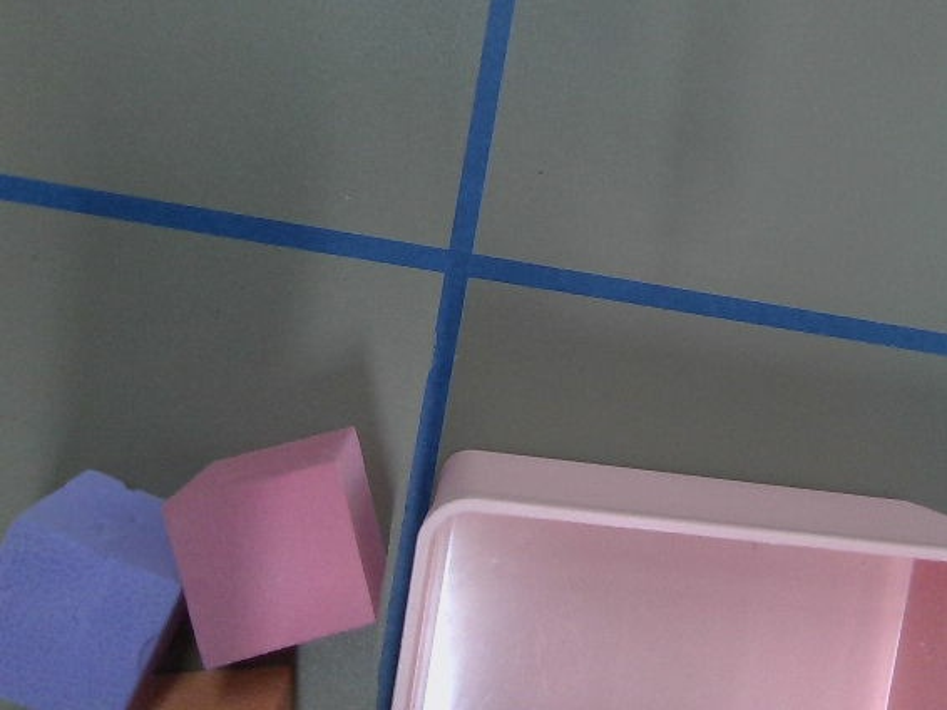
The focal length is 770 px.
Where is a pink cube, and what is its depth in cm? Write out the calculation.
Position in the image: (275, 545)
Opposite edges: (179, 574), (376, 522)
Apparent span = sqrt((376 - 179)**2 + (574 - 522)**2) = 204 px
Physical span ~ 7.3 cm
Distance from the camera = focal length * physical span / apparent span = 770 * 7.3 / 204 = 27.6 cm
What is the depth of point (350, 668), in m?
0.332
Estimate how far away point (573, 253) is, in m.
0.333
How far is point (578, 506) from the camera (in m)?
0.244
